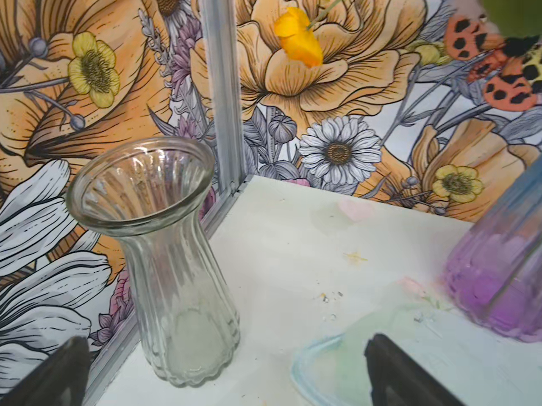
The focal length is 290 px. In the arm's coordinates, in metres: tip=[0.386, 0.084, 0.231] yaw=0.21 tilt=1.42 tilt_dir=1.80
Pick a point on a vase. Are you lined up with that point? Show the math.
Vase: at (135, 195)
Where the gripper would land if lowered vertically: below the image
Error right in the image ≈ -0.076 m
Error up in the image ≈ 0.138 m
Image right, in the arm's axes = (cos(yaw), sin(yaw)) = (cos(0.21), sin(0.21)) = (0.978, 0.208)
Image up, in the arm's axes = (-sin(yaw), cos(yaw)) = (-0.208, 0.978)
Move = error right × image right + error up × image up = -0.076 × (0.978, 0.208) + 0.138 × (-0.208, 0.978) = (-0.103, 0.119) m
New position = tip + move = (0.386, 0.084) + (-0.103, 0.119) = (0.283, 0.203) m
Length of the move = √((-0.103)² + 0.119²) = 0.157 m
Lined up (within 0.02 m)? 0.157 ≥ 0.02, so no
